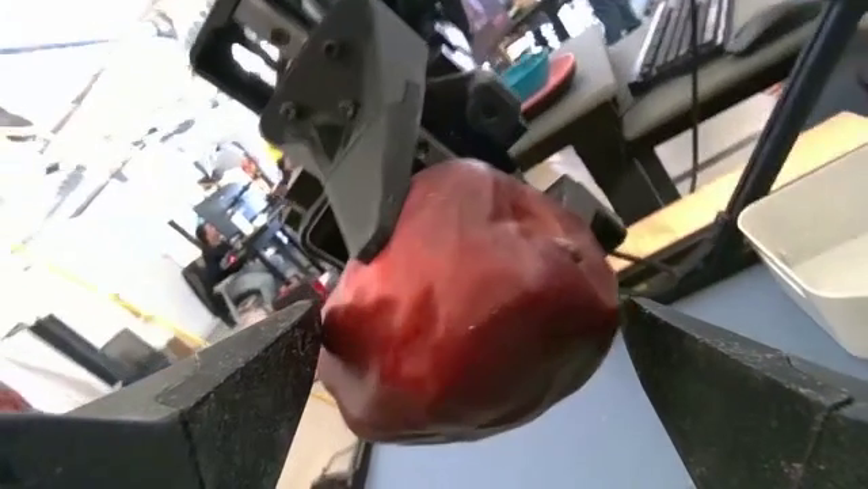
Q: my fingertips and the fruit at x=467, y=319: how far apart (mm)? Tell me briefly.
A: The gap between the jaw tips and the fruit at x=467, y=319 is about 27 mm.
